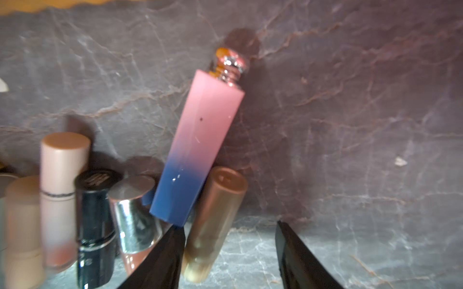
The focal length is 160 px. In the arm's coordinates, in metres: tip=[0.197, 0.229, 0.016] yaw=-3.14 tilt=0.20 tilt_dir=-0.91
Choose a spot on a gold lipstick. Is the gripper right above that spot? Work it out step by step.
Gold lipstick: pixel (220, 200)
Going straight down, the gripper lands at: (229, 233)
Gap right in the image ≈ -0.003 m
Gap up in the image ≈ 0.028 m
Image right, in the arm's axes = (cos(yaw), sin(yaw)) = (cos(-3.14), sin(-3.14)) = (-1.000, -0.002)
Image up, in the arm's axes = (-sin(yaw), cos(yaw)) = (0.002, -1.000)
Move = gap right × image right + gap up × image up = -0.003 × (-1.000, -0.002) + 0.028 × (0.002, -1.000) = (0.003, -0.028) m
Target = tip + move = (0.197, 0.229) + (0.003, -0.028) = (0.200, 0.201) m
Distance to move = √(0.003² + (-0.028)²) = 0.028 m
Lined up (within 0.02 m)? 0.028 ≥ 0.02, so no
